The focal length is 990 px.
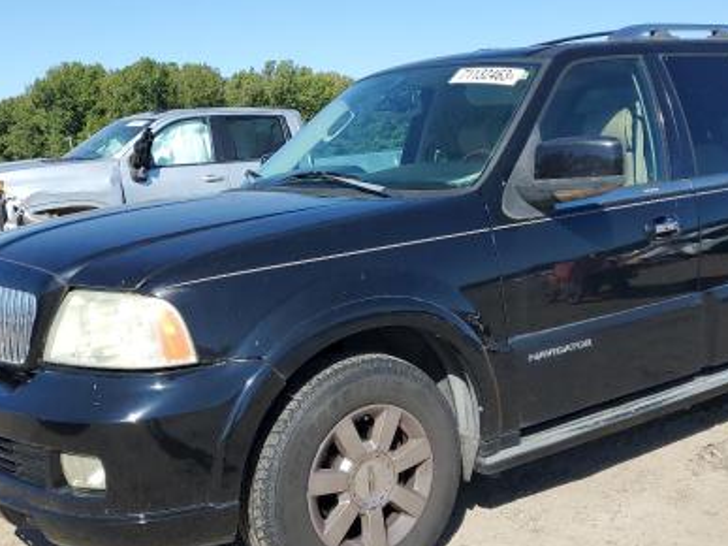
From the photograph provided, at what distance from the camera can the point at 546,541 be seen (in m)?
3.86

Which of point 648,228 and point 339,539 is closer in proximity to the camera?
point 339,539

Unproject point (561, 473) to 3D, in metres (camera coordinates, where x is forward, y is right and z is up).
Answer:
(4.59, 0.92, -0.94)

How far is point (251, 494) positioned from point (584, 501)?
1.70 meters

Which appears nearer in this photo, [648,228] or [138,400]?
[138,400]

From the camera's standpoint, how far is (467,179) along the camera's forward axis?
151 inches

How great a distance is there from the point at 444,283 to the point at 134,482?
126 cm

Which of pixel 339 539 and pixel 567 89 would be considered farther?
pixel 567 89

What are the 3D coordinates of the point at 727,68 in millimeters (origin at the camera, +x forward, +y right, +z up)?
(4883, 1781, 1000)

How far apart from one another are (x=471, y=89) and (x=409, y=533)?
1.90 meters

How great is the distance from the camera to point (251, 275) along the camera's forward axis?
317cm

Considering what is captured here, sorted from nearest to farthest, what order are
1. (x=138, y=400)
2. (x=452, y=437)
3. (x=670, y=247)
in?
(x=138, y=400), (x=452, y=437), (x=670, y=247)

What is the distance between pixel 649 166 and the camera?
173 inches

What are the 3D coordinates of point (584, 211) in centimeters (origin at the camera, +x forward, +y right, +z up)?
(396, 88, 24)

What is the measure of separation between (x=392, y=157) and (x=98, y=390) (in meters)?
1.81

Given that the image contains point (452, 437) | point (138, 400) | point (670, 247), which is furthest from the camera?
point (670, 247)

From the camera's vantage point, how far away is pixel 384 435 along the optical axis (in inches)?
134

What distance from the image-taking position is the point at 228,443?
3051 millimetres

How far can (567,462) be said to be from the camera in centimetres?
473

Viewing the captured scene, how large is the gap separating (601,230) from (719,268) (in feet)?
2.73

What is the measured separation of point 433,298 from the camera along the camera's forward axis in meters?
3.47

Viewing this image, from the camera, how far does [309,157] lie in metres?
4.69

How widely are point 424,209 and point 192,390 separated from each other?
112 cm
